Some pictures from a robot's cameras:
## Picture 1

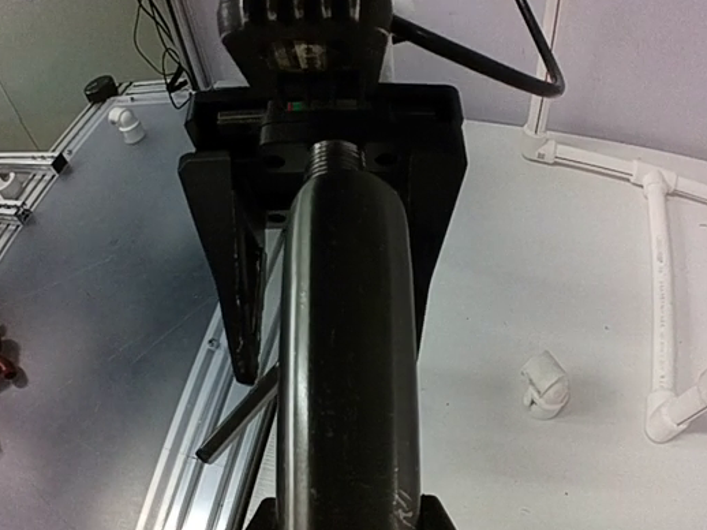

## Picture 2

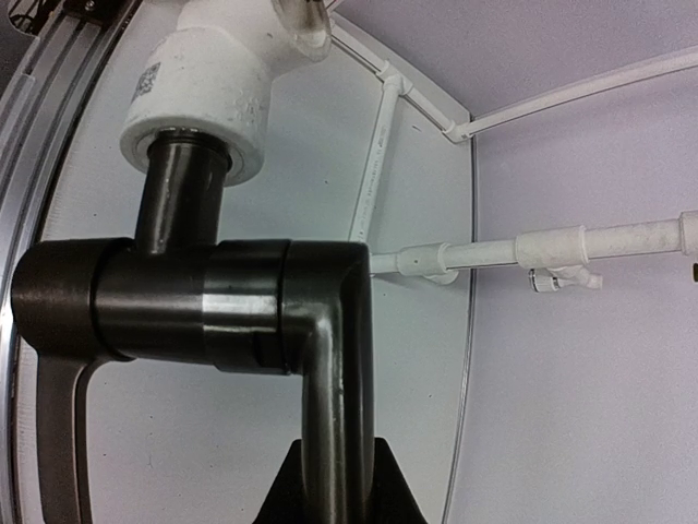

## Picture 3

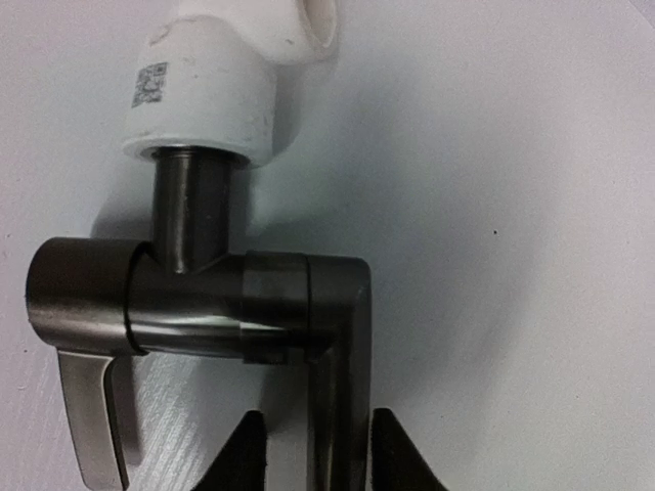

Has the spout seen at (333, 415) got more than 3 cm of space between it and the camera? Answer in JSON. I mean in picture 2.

{"result": true}

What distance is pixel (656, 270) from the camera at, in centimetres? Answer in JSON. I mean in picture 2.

{"result_cm": 48.0}

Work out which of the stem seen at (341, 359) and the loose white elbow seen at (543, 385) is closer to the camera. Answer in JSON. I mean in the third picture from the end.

{"result": "stem"}

